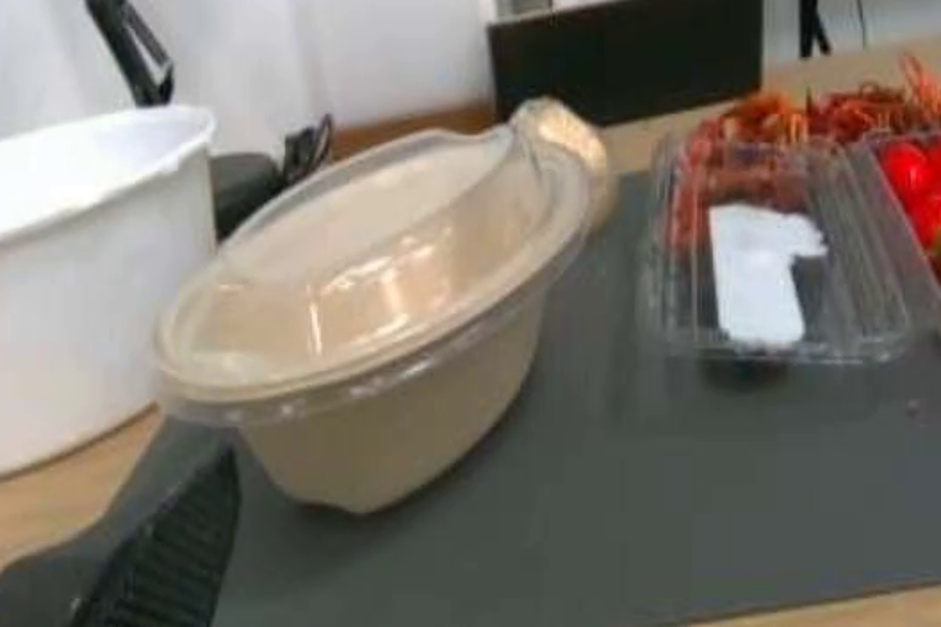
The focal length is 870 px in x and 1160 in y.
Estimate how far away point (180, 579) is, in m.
0.102
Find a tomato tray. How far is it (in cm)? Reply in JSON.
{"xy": [874, 296], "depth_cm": 34.4}
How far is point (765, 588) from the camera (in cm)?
25.6
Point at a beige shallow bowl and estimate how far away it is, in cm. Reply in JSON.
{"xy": [357, 326], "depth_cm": 28.4}
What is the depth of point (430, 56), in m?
0.782
